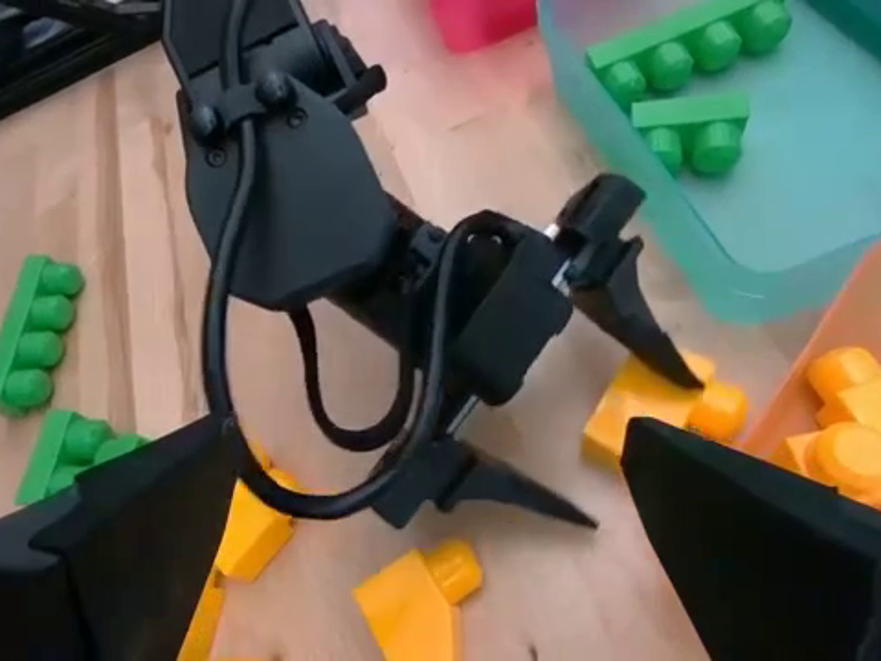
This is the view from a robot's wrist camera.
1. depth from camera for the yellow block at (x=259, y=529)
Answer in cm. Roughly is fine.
32 cm
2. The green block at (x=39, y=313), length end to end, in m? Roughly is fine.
0.12 m
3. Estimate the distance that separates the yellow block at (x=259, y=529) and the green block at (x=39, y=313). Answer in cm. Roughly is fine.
26 cm
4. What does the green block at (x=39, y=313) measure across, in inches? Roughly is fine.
2 in
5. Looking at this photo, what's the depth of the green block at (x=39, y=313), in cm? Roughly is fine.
45 cm
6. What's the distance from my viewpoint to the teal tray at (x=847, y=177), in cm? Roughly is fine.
34 cm
